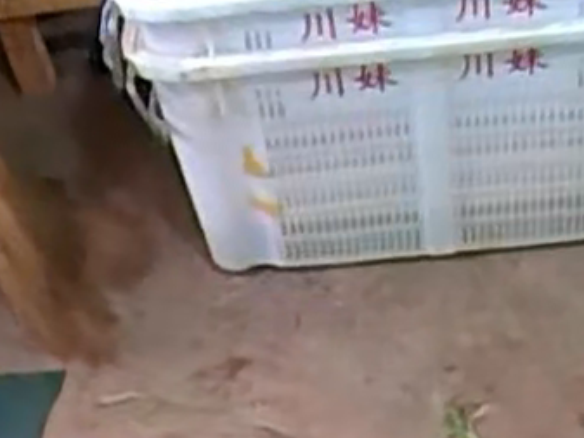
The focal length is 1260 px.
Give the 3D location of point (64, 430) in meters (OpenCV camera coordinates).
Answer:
(-0.264, 0.247, 1.496)

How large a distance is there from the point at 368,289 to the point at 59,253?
1.346 feet

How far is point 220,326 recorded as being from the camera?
161.4cm

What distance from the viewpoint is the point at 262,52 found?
137.6 cm

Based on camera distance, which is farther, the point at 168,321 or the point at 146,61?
the point at 168,321

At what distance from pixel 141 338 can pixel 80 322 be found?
0.083 m

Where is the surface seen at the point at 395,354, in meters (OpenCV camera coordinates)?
(0.126, 0.164, 1.522)

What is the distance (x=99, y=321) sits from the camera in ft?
5.459

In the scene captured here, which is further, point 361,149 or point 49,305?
point 49,305

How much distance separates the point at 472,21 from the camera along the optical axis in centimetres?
137.0

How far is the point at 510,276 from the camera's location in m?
1.611

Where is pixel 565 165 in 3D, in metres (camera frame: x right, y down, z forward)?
(0.336, -0.066, 1.529)

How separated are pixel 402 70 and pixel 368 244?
0.968 ft

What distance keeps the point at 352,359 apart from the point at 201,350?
0.671 feet

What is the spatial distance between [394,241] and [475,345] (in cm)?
17.9

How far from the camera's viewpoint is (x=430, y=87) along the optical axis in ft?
4.676

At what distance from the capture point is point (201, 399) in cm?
153.4

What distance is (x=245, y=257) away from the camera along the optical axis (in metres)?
1.651

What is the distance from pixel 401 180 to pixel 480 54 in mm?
209

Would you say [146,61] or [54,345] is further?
[54,345]

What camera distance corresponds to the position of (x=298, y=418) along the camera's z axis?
1.459 meters
